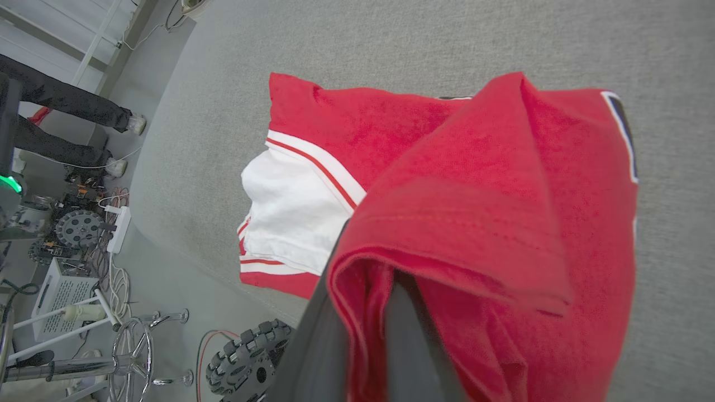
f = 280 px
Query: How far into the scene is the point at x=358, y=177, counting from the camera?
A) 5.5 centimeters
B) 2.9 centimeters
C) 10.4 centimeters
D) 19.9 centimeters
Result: D
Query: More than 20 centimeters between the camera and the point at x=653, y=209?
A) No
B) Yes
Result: A
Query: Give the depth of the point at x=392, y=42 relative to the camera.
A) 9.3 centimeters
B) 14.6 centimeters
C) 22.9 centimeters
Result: C
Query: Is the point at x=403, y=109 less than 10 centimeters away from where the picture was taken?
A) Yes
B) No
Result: B
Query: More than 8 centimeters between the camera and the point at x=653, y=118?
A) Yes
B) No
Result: A
